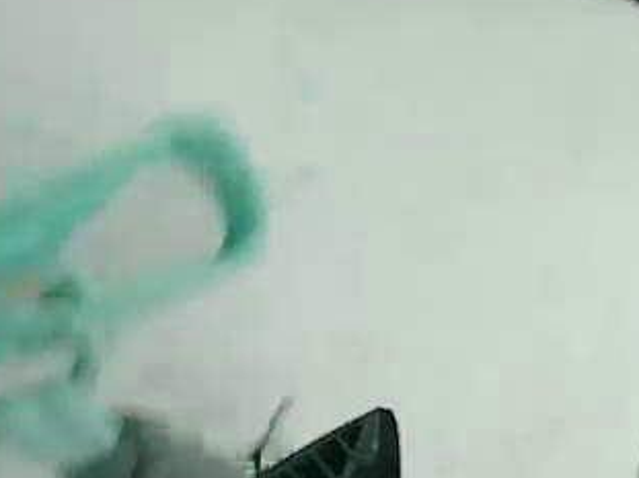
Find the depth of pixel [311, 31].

40.3 centimeters

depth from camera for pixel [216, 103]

38.3 centimeters

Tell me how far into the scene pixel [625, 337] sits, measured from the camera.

35.6 centimeters

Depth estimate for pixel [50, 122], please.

37.2 centimeters

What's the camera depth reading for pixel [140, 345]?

33.9 centimeters

